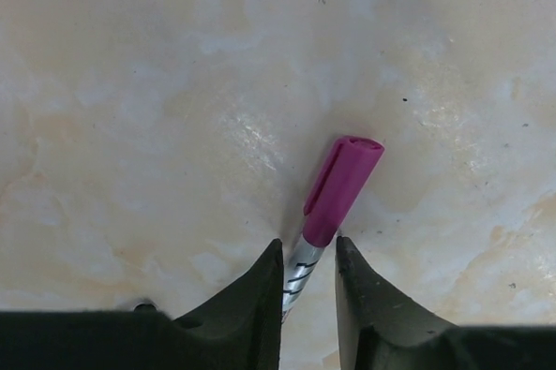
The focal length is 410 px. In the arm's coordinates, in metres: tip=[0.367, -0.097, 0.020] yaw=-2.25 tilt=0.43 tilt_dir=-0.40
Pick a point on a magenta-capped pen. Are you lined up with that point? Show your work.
Magenta-capped pen: at (330, 215)
Spot straight below the gripper: (312, 247)
Gap right in the picture ≈ 0.007 m
Gap up in the picture ≈ 0.016 m
Picture right, in the arm's axes = (cos(yaw), sin(yaw)) = (cos(-2.25), sin(-2.25)) = (-0.628, -0.778)
Picture up, in the arm's axes = (-sin(yaw), cos(yaw)) = (0.778, -0.628)
Move = gap right × picture right + gap up × picture up = 0.007 × (-0.628, -0.778) + 0.016 × (0.778, -0.628) = (0.008, -0.015) m
Target = tip + move = (0.367, -0.097) + (0.008, -0.015) = (0.375, -0.112) m
Length of the move = √(0.008² + (-0.015)²) = 0.017 m
Lined up (within 0.02 m)? 0.017 < 0.02, so yes
